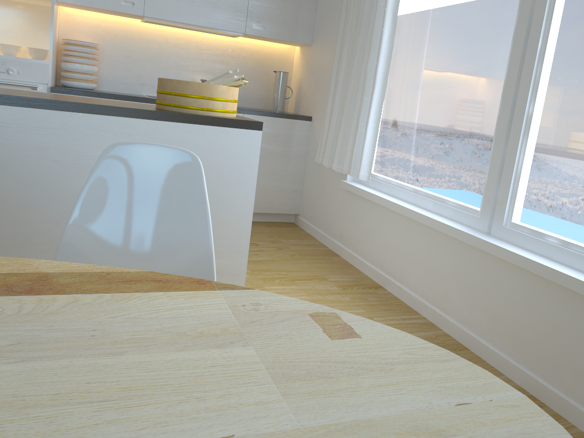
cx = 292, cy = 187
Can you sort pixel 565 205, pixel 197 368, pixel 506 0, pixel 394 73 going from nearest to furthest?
pixel 197 368
pixel 565 205
pixel 506 0
pixel 394 73

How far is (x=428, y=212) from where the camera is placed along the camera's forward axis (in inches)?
110

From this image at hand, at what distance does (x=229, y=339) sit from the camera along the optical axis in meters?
0.69

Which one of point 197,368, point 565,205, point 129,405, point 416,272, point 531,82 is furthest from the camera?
point 416,272

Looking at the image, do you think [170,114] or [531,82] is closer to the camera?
[170,114]

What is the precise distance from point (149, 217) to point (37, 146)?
874mm

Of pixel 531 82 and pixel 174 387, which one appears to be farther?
pixel 531 82

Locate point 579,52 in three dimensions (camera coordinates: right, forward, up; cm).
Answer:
(117, 206, 55)

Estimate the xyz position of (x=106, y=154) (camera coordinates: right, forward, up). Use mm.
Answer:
(-491, 1335, 87)

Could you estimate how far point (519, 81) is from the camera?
233 centimetres

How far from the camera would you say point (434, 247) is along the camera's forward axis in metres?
2.70

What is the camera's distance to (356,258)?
344cm

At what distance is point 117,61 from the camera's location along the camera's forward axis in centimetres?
418

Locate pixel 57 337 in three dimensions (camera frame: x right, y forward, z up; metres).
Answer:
(-0.30, 0.64, -0.19)

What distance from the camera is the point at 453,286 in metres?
2.55

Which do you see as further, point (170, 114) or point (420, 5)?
point (420, 5)

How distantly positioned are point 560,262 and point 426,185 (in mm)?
988

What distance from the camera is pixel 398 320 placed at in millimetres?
2650

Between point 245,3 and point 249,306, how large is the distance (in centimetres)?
369

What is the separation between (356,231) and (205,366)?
2920 mm

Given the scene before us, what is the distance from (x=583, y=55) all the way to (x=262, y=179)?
264 cm

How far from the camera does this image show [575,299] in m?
1.92

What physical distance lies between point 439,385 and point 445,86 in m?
2.44
